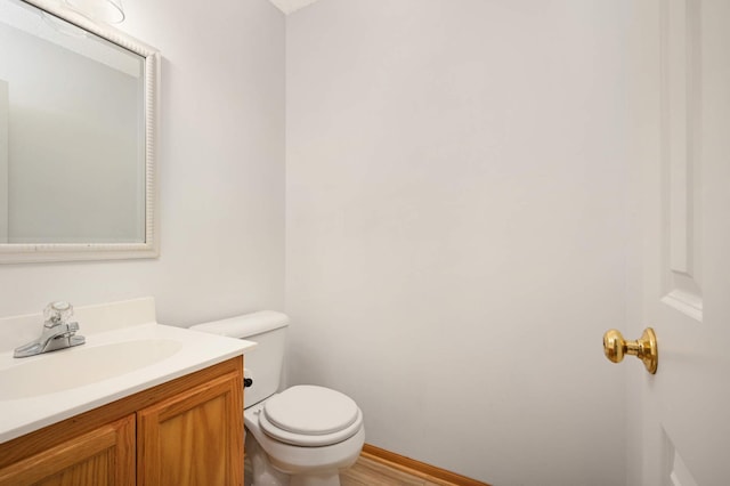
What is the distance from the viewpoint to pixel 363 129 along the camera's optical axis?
1755 millimetres

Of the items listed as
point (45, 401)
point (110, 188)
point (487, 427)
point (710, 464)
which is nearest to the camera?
point (710, 464)

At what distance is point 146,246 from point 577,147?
171 centimetres

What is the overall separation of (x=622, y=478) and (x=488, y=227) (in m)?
1.04

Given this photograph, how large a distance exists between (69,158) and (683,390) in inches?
62.7

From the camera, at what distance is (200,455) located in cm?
90

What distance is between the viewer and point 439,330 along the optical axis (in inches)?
61.3

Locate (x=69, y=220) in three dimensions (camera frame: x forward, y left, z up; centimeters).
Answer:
(110, 97, 7)

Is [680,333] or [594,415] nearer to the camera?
[680,333]

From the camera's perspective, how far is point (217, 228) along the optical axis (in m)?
1.58

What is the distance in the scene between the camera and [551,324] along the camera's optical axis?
134 cm

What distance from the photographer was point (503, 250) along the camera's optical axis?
1.43 m

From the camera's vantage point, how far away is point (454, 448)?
1525mm

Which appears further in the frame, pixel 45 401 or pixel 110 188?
pixel 110 188

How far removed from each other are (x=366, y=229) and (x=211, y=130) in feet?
2.88

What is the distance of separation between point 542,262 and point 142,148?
1.64 m

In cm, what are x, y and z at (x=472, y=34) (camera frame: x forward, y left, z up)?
(149, -48, 93)

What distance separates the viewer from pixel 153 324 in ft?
4.17

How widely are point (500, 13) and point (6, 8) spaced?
5.65 ft

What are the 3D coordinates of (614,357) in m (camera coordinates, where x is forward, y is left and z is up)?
(0.51, -0.38, -0.18)

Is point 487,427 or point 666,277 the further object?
point 487,427

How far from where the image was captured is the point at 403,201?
5.41 ft

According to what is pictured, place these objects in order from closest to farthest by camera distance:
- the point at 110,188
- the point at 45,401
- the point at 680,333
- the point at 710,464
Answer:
the point at 710,464
the point at 680,333
the point at 45,401
the point at 110,188
